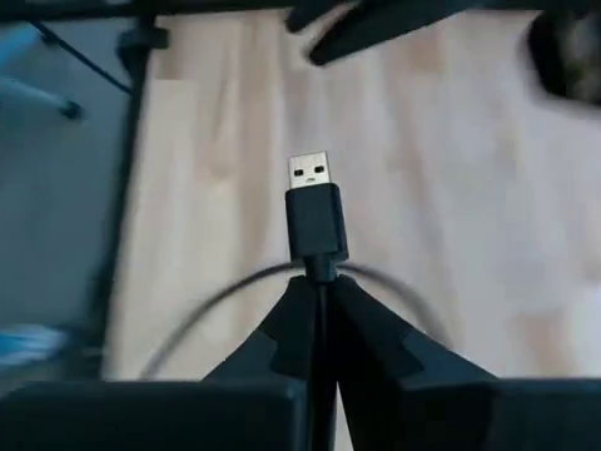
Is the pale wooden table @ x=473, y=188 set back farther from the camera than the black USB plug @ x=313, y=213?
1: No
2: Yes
2
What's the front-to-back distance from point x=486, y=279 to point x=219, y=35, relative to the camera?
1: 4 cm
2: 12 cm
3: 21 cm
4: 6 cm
2
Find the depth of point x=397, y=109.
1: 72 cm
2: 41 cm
2
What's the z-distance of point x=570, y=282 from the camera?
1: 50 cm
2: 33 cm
2
